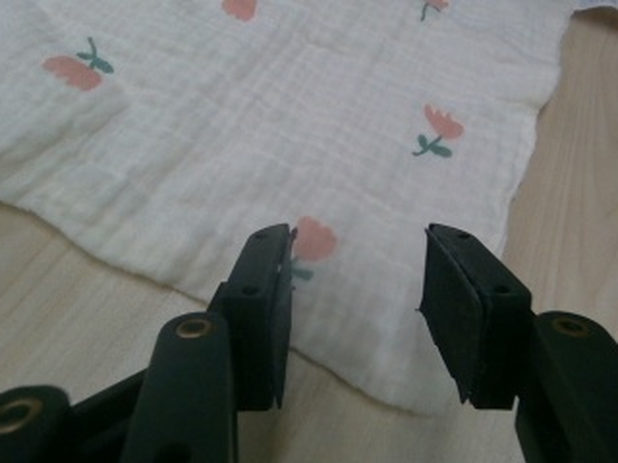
I'd like to know the distance between point 589,290 and point 203,305. Answer in millimeters. No need to be exact. Leave out the unit.
132
Depth estimate for point 383,26, please. Answer in millimeters. No need to be exact. Leave out the unit.
190
How far does point 589,290 lie from the point of view of this shot? Answer in millimeters. No need to be exact. Leave out the unit.
145
Say the depth of point 159,103. Answer in millimeters. No need to be exact. Leave out the unit.
148
Report the depth value at point 203,305. Answer in millimeters. No need to be exact. Leave out the unit.
120
distance point 182,232 and point 84,193
Answer in millimeters. No need to be exact. Leave out the unit.
32
Distance of point 84,193 from the lens? Answer in millimeters. No need to be exact. Leave out the unit.
128
